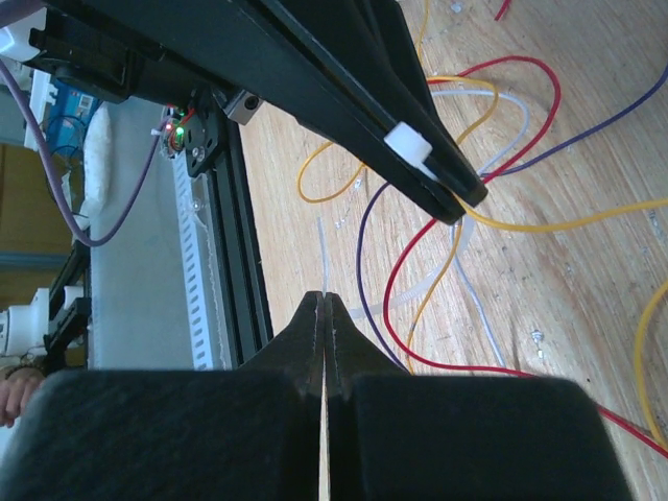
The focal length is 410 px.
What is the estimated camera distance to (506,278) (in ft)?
0.597

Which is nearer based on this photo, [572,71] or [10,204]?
[572,71]

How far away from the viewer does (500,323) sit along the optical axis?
0.183 m

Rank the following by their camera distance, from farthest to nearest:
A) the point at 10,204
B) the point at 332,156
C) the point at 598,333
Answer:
the point at 10,204 > the point at 332,156 > the point at 598,333

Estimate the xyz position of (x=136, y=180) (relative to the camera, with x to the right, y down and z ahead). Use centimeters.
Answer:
(-28.0, -10.2, 56.8)

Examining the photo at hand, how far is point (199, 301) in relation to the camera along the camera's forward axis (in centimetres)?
39.2

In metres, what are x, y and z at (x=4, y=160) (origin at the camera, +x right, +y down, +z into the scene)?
(-2.602, -0.729, 3.176)

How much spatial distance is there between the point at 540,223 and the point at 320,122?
11.8 centimetres

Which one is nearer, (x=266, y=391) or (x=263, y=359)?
(x=266, y=391)

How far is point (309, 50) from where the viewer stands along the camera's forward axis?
0.094 m

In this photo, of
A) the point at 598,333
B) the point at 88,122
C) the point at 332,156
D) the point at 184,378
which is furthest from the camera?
the point at 88,122

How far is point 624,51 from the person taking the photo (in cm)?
15.5

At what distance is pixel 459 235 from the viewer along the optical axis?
20.1cm

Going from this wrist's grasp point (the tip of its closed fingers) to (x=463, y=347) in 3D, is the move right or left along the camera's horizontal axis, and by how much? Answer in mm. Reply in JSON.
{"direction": "right", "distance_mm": 66}

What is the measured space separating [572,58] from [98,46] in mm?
367

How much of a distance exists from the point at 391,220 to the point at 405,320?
0.056m

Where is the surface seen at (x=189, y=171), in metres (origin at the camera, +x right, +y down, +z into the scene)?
(-0.152, -0.084, 0.421)

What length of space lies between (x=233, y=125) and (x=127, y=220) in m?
0.302

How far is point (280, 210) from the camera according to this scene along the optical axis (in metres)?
0.316

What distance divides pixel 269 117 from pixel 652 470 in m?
0.317

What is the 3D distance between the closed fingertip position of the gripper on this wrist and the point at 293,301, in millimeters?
149

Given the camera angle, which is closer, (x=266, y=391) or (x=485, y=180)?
(x=266, y=391)

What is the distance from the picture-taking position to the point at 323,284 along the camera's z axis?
0.273m

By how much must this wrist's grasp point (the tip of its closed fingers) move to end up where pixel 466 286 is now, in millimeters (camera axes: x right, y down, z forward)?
(68, -2, 48)

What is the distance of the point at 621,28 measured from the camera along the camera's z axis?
156 mm

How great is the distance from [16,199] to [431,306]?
385.3cm

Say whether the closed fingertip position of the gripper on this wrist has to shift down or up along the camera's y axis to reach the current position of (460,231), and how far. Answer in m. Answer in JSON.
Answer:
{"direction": "up", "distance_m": 0.029}
